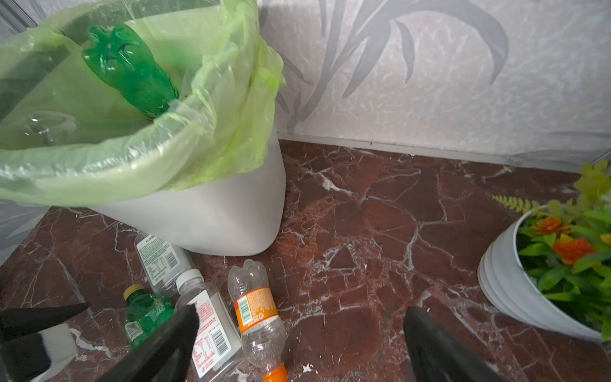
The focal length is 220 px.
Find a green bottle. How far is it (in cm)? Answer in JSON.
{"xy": [117, 57], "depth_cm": 23.3}
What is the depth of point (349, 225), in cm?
40.0
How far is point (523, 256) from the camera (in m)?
0.240
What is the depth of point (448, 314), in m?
0.313
